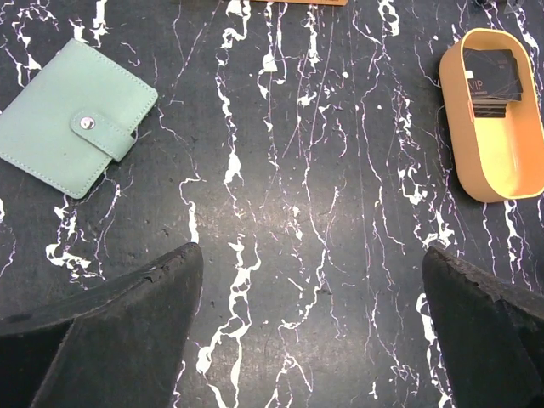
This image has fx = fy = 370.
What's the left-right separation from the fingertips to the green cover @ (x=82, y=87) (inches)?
left: 6.9 inches
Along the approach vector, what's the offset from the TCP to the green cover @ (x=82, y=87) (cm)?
approx. 16.3 centimetres
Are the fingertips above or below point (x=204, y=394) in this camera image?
above
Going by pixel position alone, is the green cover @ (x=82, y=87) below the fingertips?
no
